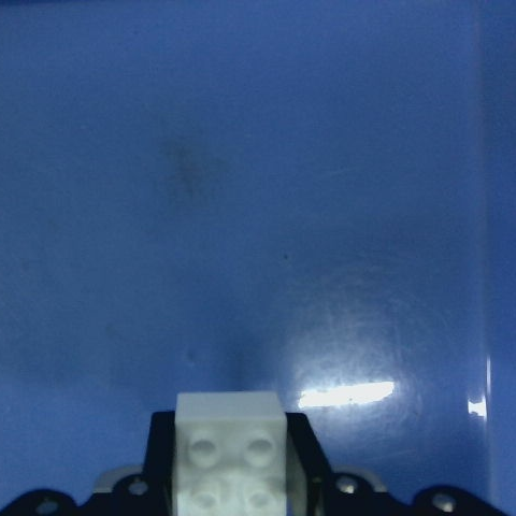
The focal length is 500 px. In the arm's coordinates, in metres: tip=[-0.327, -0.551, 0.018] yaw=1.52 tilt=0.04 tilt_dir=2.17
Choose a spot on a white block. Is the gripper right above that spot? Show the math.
White block: at (229, 462)
Spot straight below the gripper: (233, 438)
Error right in the picture ≈ -0.003 m
Error up in the picture ≈ 0.000 m
Picture right, in the arm's axes = (cos(yaw), sin(yaw)) = (cos(1.52), sin(1.52)) = (0.051, 0.999)
Picture up, in the arm's axes = (-sin(yaw), cos(yaw)) = (-0.999, 0.051)
Move = error right * picture right + error up * picture up = -0.003 * (0.051, 0.999) + 0.000 * (-0.999, 0.051) = (0.000, -0.003) m
Goal = tip + move = (-0.327, -0.551) + (0.000, -0.003) = (-0.327, -0.554) m
Length of the move = sqrt(0.000^2 + (-0.003)^2) = 0.003 m
Lined up (within 0.02 m)? 0.003 < 0.02, so yes
